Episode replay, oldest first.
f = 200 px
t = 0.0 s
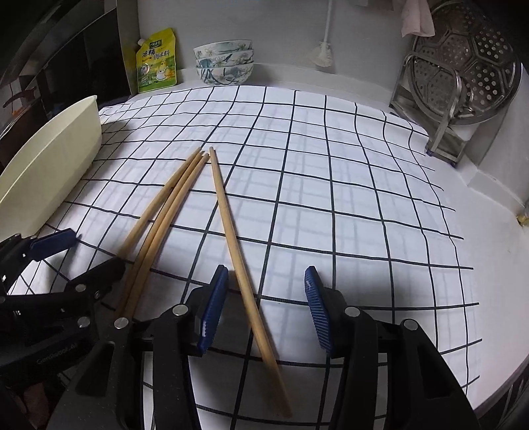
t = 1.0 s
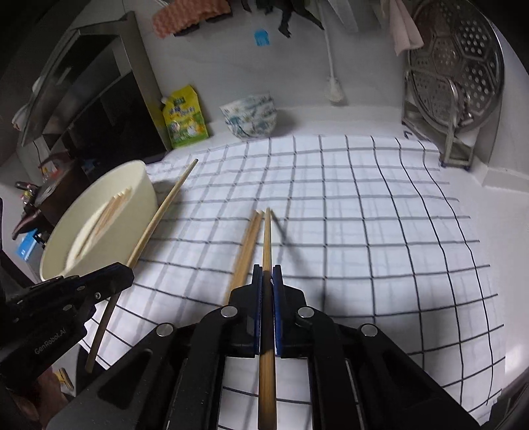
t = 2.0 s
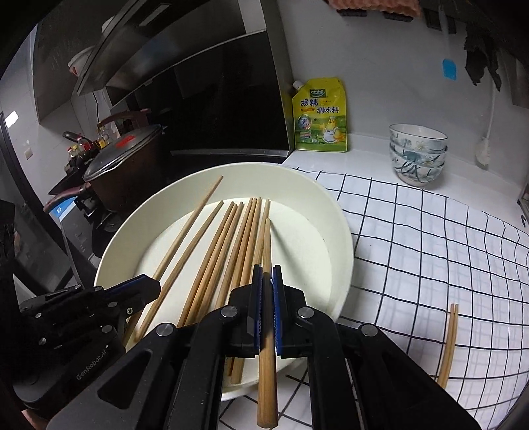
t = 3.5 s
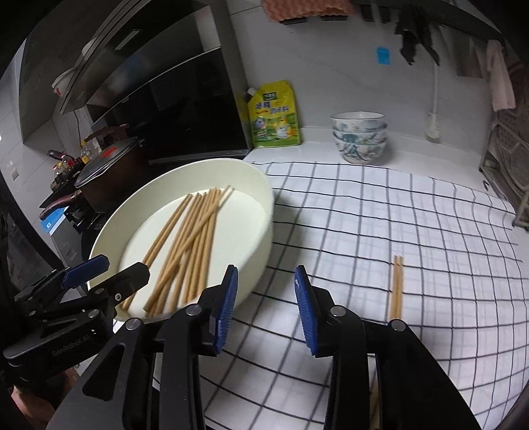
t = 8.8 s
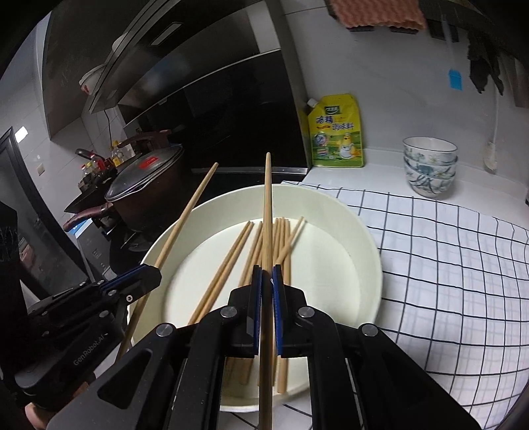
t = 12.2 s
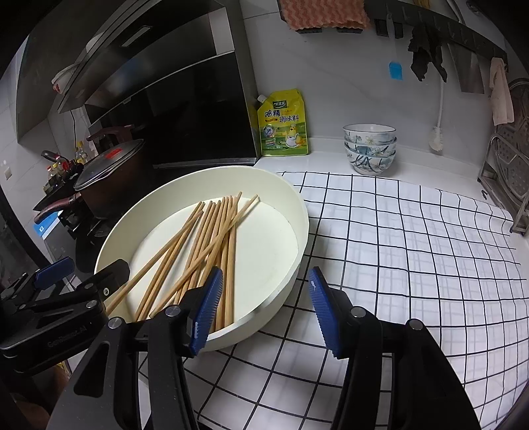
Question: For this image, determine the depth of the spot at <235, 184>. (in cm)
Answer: Roughly 33.8 cm from the viewpoint.

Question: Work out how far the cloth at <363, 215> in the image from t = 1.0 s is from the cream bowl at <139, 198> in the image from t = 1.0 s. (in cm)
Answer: Around 29.7 cm.

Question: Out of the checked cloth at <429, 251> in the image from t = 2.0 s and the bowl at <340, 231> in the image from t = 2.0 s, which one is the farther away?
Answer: The checked cloth is farther.

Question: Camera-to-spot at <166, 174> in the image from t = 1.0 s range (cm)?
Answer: Close to 41.9 cm.

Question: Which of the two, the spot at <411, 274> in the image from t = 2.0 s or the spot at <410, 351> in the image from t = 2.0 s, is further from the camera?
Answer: The spot at <411, 274> in the image from t = 2.0 s sits farther back.

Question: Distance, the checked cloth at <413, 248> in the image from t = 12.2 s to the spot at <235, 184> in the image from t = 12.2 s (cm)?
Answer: Looks like 30.4 cm.

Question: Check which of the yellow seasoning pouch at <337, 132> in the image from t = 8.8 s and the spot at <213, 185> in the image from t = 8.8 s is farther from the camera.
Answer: The farther one is the spot at <213, 185> in the image from t = 8.8 s.

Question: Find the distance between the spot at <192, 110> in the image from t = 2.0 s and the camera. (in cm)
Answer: 48.7 cm, roughly.

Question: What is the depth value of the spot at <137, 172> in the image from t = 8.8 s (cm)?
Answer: The spot at <137, 172> in the image from t = 8.8 s sits about 29.3 cm away.

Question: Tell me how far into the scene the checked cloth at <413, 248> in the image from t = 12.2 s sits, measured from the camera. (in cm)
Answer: Around 24.3 cm.

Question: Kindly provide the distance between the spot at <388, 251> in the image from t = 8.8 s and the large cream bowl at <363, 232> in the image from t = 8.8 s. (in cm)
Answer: 10.3 cm or so.

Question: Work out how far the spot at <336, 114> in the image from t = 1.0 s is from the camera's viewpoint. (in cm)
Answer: I'd say 43.8 cm.

